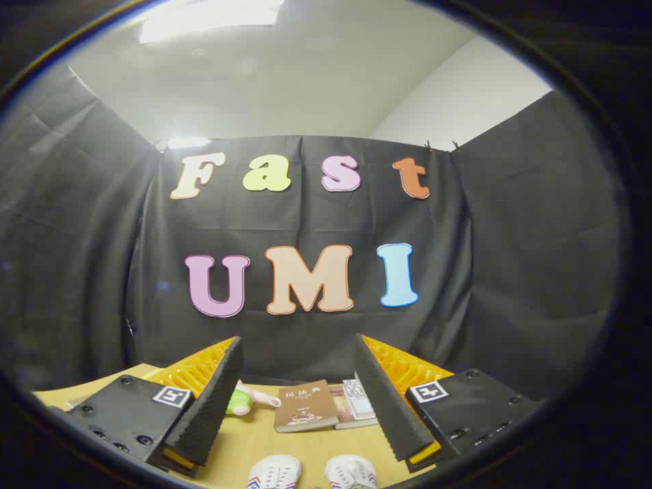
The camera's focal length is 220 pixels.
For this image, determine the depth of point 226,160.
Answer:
113.5 cm
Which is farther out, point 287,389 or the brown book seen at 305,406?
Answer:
Point 287,389
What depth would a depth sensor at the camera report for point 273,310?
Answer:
89.7 cm
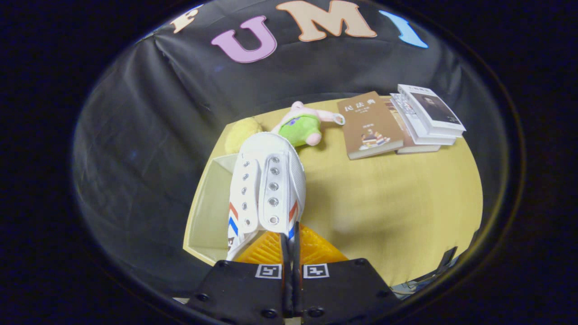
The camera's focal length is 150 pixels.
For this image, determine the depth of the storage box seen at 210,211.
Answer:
32.5 cm
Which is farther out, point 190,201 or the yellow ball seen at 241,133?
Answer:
Point 190,201
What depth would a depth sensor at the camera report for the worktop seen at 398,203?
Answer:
30.1 cm
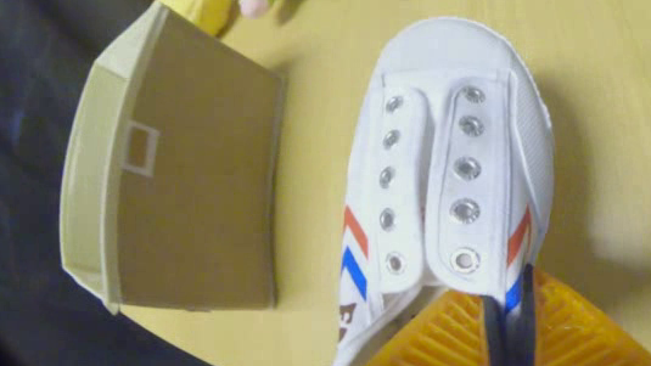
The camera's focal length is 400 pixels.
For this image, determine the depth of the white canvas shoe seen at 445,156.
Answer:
13.4 cm
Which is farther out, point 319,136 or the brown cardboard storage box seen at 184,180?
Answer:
Point 319,136
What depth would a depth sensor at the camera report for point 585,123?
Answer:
23.2 cm
